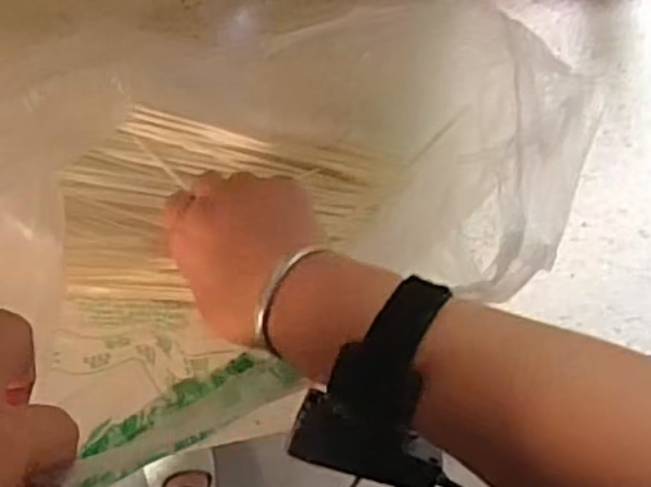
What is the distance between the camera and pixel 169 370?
42.0 centimetres

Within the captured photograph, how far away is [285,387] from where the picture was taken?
364 mm

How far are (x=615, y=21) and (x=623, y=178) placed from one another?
0.105 metres

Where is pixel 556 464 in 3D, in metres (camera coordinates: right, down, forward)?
(0.082, 0.081, 0.305)

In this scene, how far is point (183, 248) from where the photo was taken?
0.401 m

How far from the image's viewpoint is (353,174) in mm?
504

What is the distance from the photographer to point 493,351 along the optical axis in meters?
0.322

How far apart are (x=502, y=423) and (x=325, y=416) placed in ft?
0.311

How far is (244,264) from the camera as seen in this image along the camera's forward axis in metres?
0.393

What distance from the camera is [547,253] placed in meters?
0.376

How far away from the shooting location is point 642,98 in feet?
1.915

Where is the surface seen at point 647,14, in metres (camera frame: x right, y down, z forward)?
(0.205, -0.148, 0.592)

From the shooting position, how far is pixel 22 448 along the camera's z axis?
205 millimetres

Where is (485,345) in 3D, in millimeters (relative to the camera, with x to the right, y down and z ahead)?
(60, 41, 324)
